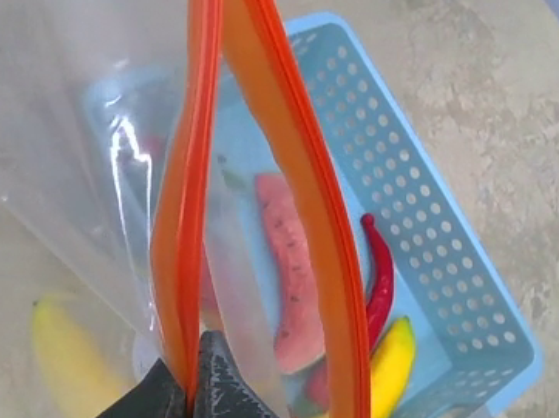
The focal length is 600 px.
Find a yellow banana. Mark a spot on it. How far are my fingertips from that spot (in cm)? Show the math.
Where the fingertips would meet: at (198, 343), depth ≈ 14.8 cm
Yellow banana: at (85, 384), depth ≈ 38.3 cm
Ahead = object depth - fingertip depth = 38.3 - 14.8 = 23.5 cm
Right of the fingertips ≈ -8.5 cm
Down from the fingertips ≈ 6.6 cm
Straight-line distance = sqrt(ahead^2 + right^2 + down^2) = sqrt(23.5^2 + (-8.5)^2 + 6.6^2) = 25.8 cm
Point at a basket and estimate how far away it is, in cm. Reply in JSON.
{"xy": [479, 357], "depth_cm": 44.7}
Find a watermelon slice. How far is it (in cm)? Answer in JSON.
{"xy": [301, 330], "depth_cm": 41.6}
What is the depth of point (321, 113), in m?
0.49
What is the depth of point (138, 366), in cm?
39.8
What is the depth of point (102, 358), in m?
0.39
